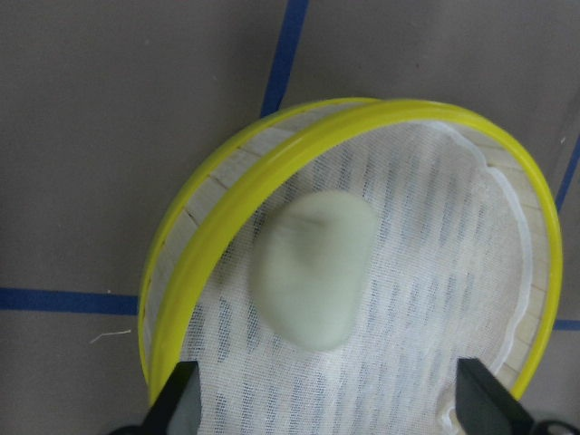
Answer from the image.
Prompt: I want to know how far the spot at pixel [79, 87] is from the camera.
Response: 17.1 centimeters.

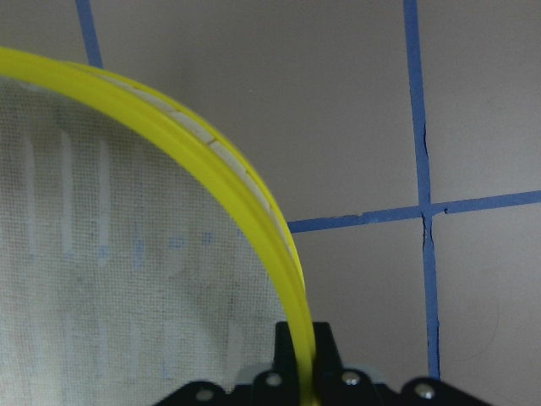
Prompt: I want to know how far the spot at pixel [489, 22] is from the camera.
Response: 28.6 centimeters.

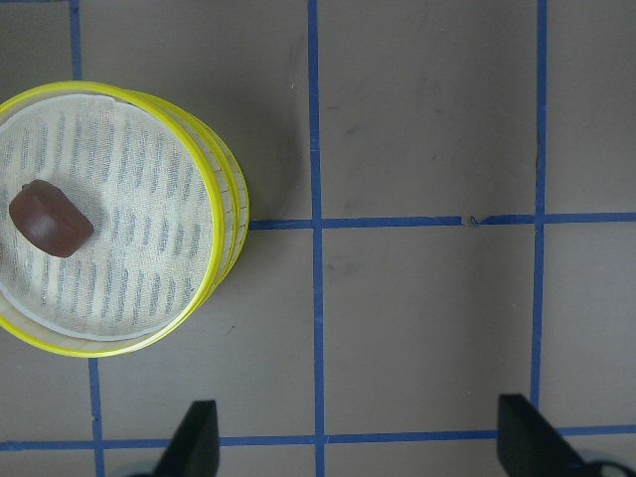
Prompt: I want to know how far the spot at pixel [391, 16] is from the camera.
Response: 46.8 centimeters.

